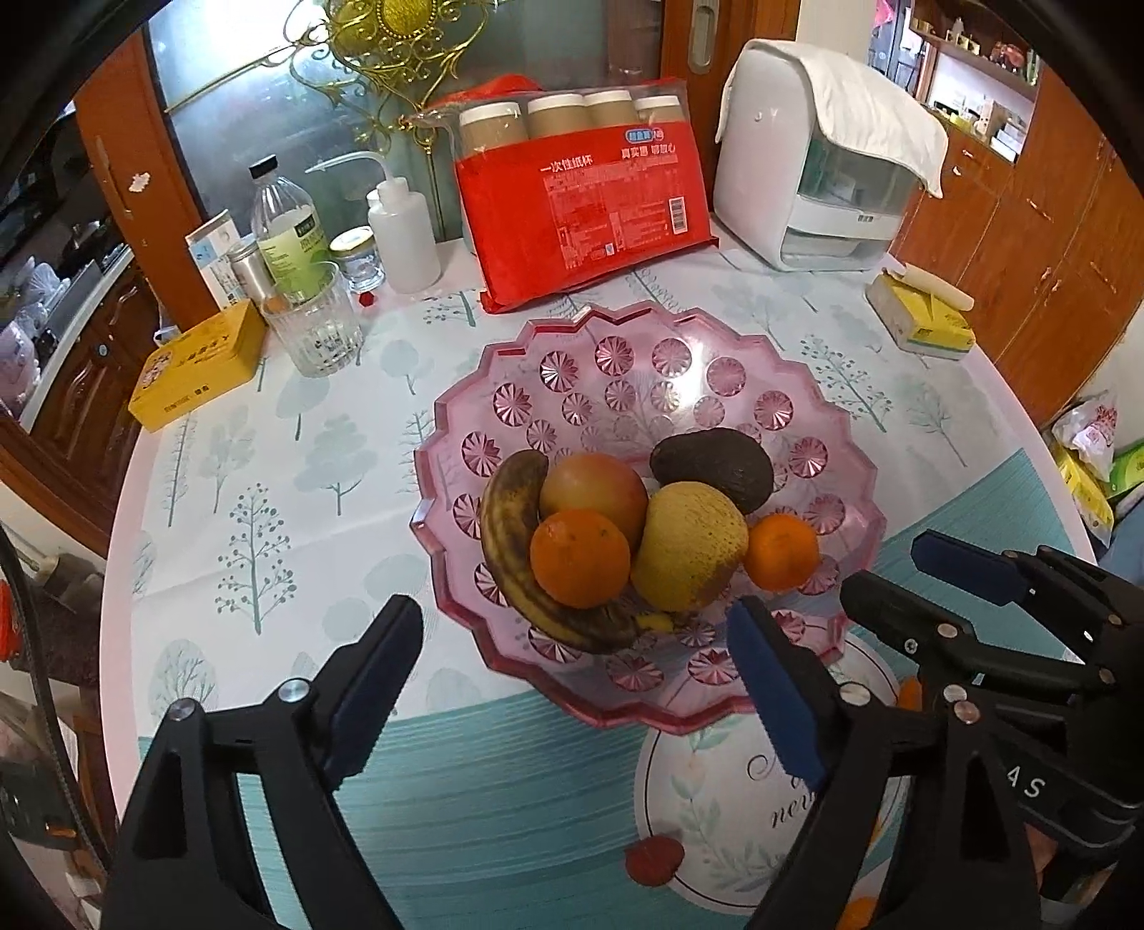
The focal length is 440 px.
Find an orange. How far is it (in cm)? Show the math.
Position in the image: (578, 554)
Edges: (530, 559), (630, 559)
Apparent size = 630 - 530 = 100 px
Real size: about 4.4 cm
Distance = focal length * real size / apparent size = 440 * 4.4 / 100 = 19.4 cm
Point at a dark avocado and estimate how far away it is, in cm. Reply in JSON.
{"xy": [724, 460], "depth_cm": 24.8}
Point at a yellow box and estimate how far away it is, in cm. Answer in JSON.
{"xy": [216, 356], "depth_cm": 32.9}
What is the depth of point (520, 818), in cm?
19.8
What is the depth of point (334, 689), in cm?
7.3
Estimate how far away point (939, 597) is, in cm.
25.3
